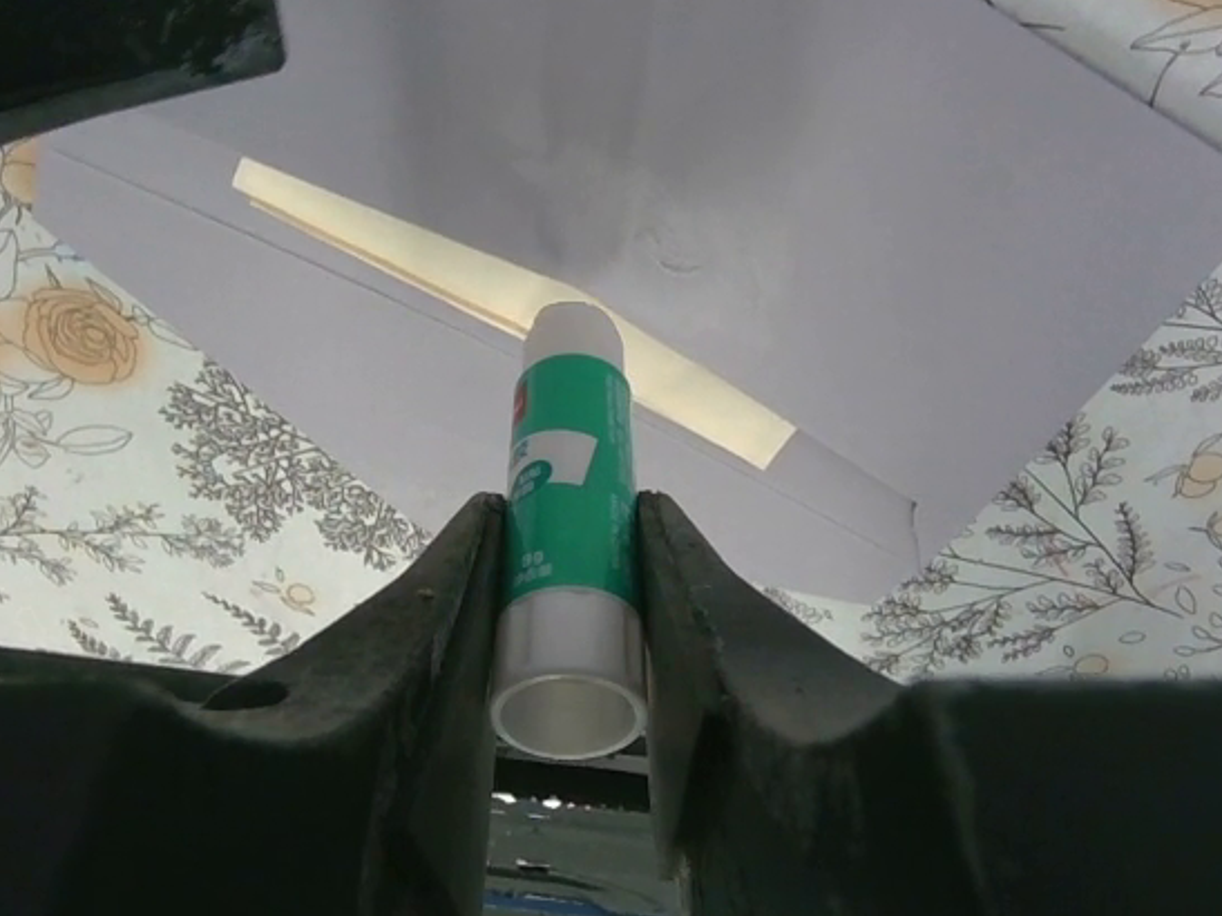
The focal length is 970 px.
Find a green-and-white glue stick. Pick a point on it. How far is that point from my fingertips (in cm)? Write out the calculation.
Where the fingertips would meet: at (571, 516), depth ≈ 14.9 cm
Green-and-white glue stick: at (570, 644), depth ≈ 11.4 cm
Ahead = object depth − fingertip depth = 11.4 − 14.9 = -3.5 cm
Right of the fingertips ≈ 0.0 cm
Down from the fingertips ≈ 1.1 cm
Total distance = √(ahead² + right² + down²) = √((-3.5)² + 0.0² + 1.1²) = 3.7 cm
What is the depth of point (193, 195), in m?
0.204
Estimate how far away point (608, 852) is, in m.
0.326
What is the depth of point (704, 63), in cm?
18.3
